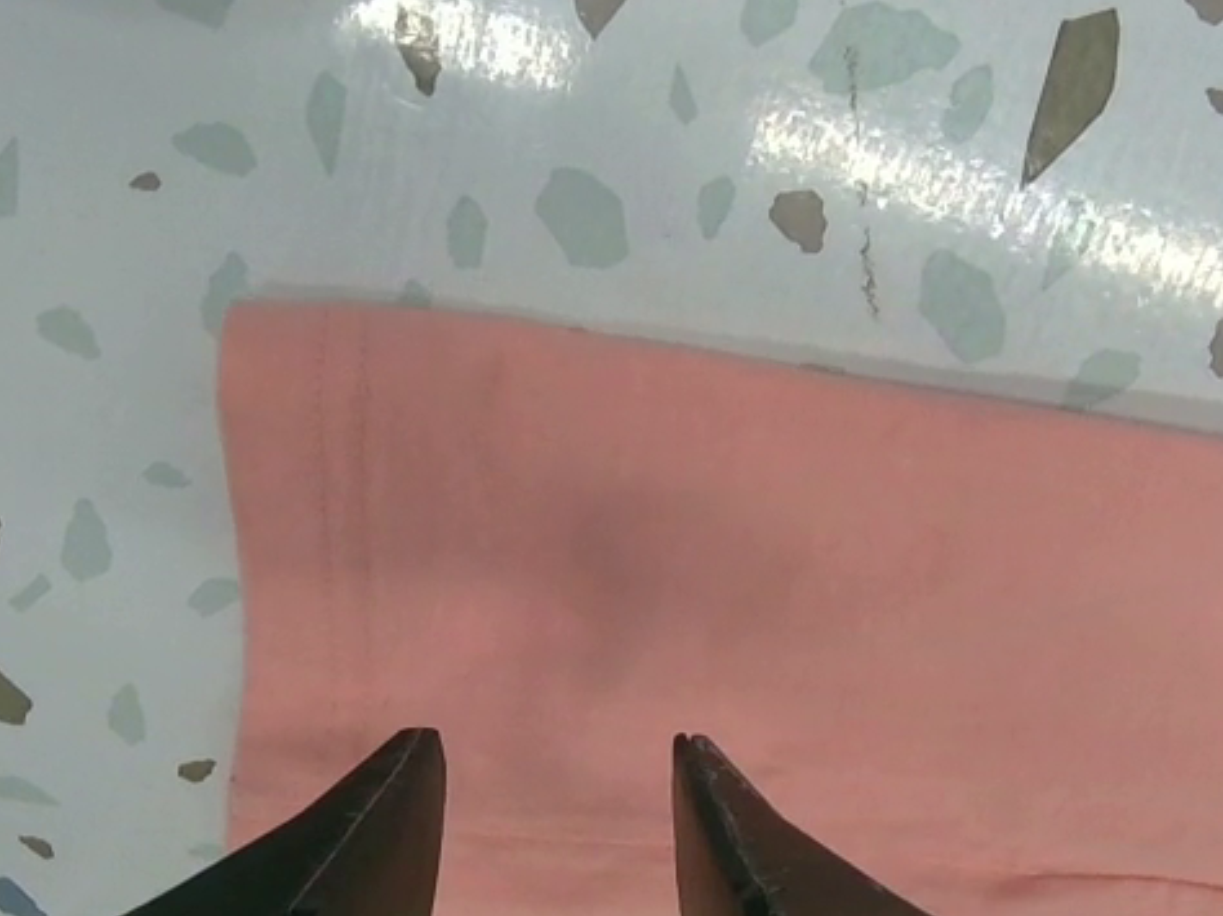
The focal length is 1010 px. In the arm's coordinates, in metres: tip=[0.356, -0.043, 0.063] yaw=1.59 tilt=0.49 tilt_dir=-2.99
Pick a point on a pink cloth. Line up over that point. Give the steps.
Pink cloth: pixel (1077, 672)
Spot straight below the gripper: (582, 619)
Error right in the image ≈ 0.097 m
Error up in the image ≈ -0.008 m
Image right, in the arm's axes = (cos(yaw), sin(yaw)) = (cos(1.59), sin(1.59)) = (-0.019, 1.000)
Image up, in the arm's axes = (-sin(yaw), cos(yaw)) = (-1.000, -0.019)
Move = error right × image right + error up × image up = 0.097 × (-0.019, 1.000) + (-0.008) × (-1.000, -0.019) = (0.006, 0.097) m
New position = tip + move = (0.356, -0.043) + (0.006, 0.097) = (0.362, 0.054) m
Length of the move = √(0.006² + 0.097²) = 0.097 m
Lined up before the move (within 0.02 m)? 0.097 ≥ 0.02, so no
